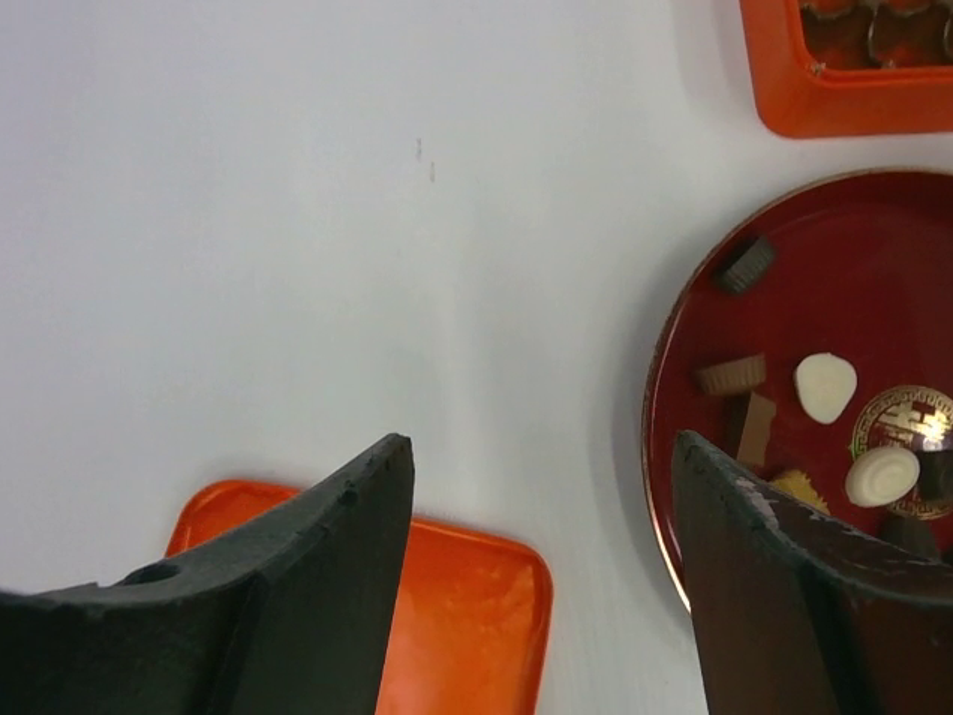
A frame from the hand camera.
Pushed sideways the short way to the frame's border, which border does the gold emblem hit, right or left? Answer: right
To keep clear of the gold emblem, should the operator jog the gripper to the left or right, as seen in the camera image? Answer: left
